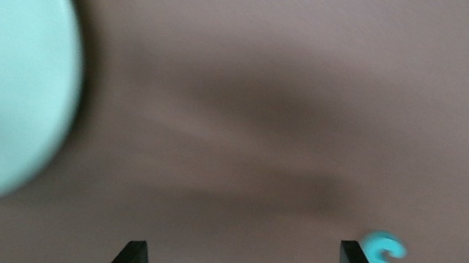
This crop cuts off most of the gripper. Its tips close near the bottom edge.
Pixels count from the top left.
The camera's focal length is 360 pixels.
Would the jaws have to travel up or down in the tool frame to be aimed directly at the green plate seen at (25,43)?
Up

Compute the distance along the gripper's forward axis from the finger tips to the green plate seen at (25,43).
5.0 centimetres

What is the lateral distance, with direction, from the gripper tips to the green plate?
Left by 13.0 centimetres

